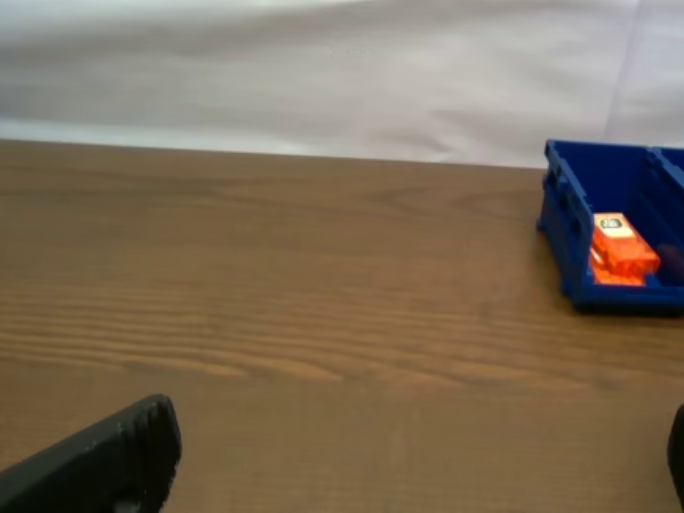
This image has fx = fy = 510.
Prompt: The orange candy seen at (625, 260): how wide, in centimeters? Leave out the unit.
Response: 4.5

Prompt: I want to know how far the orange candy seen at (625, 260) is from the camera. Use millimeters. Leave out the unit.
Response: 381

